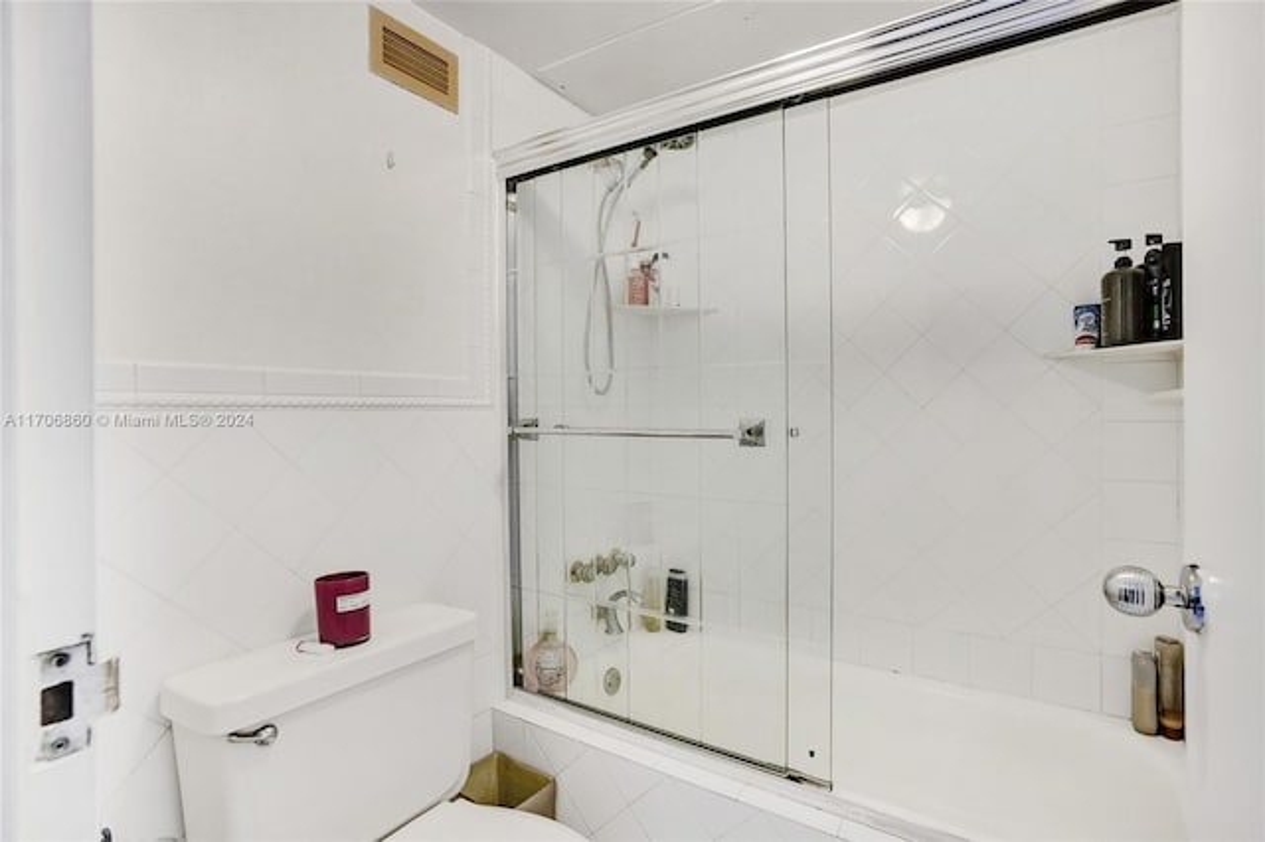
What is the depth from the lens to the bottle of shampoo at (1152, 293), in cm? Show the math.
Edge pixels: (1152, 233), (1150, 340)
Real size across the line of sight: about 23.6 cm
Size in the image = sqrt((1152 - 1150)^2 + (340 - 233)^2) = 107 px
Focal length: about 660 px
Distance from the camera = focal length * real size / size in the image = 660 * 23.6 / 107 = 145.6 cm
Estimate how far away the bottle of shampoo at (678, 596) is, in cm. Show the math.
Edge pixels: (677, 568), (677, 633)
Real size across the line of sight: about 14.9 cm
Size in the image = 633 - 568 = 65 px
Distance from the camera = focal length * real size / size in the image = 660 * 14.9 / 65 = 151.3 cm
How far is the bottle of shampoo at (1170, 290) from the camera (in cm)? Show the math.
Edge pixels: (1171, 241), (1171, 339)
Real size across the line of sight: about 21.0 cm
Size in the image = 339 - 241 = 98 px
Distance from the camera = focal length * real size / size in the image = 660 * 21.0 / 98 = 141.4 cm
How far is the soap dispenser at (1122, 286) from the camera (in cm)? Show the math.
Edge pixels: (1123, 238), (1122, 346)
Real size across the line of sight: about 24.5 cm
Size in the image = sqrt((1123 - 1122)^2 + (346 - 238)^2) = 108 px
Distance from the camera = focal length * real size / size in the image = 660 * 24.5 / 108 = 149.7 cm
